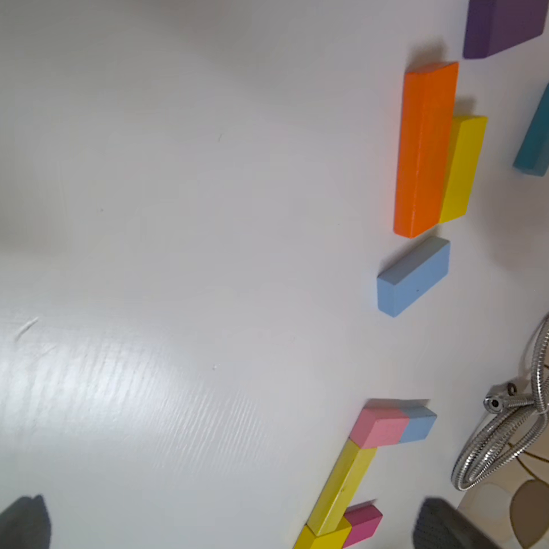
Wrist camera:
What is the Euclidean distance from the gripper fingertips to the long yellow block seen at column 356, row 458? Measure in centimetres. A rough figure will do.
26 cm
Horizontal alignment with the small pink painted-wood block seen at column 364, row 517 requires moving which way, left or right?
right
What's the sideways correction so the jaws line up with the small yellow block seen at column 467, row 130? Measure in centimetres. A rough figure will do.
right: 14 cm
tcp to the small pink painted-wood block seen at column 364, row 517 along the approach axis, how far
Measure in centimetres. A rough figure will do.
20 cm
camera to the small yellow block seen at column 467, row 130 distance pls
Measure in centimetres. A rough figure will do.
23 cm
